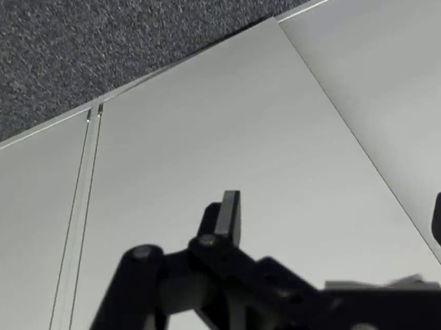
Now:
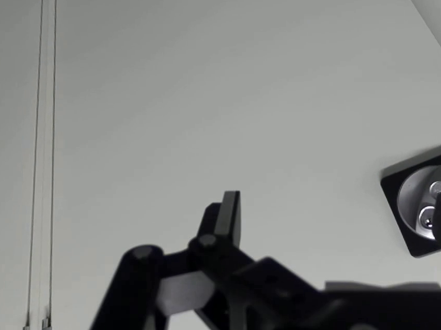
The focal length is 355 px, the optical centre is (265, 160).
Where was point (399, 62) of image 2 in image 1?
[374, 213]
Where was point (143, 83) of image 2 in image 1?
[169, 216]
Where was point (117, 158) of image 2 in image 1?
hidden
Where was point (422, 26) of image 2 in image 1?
[388, 189]
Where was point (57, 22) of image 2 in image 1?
[97, 161]
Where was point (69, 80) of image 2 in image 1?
[102, 210]
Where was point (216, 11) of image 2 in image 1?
[234, 165]
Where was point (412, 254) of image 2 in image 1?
out of view
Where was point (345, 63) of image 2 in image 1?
[335, 211]
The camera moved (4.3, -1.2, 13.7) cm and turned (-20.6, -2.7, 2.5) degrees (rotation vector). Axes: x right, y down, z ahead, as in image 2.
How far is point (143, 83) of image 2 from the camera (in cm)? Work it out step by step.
Same point in image 1: (169, 216)
Lens distortion: small
Corrected for the turn = (169, 216) rotated by (20.6, 2.7, -2.5) degrees = (186, 91)
Parallax in x = 186 - 143 = 43 px
Pixels from centre = 186 - 265 = -79 px
Depth = (focal length * move right - pixels from centre * move ahead) / parallax = (355 * 4.3 - (-79) * 13.7) / 43 = (1526.5 - (-1082.3)) / 43 = 2608.8 / 43 = 60.7 cm
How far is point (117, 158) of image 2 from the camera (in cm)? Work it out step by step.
Same point in image 1: hidden, so can't triangulate
Depth: about 57.2 cm
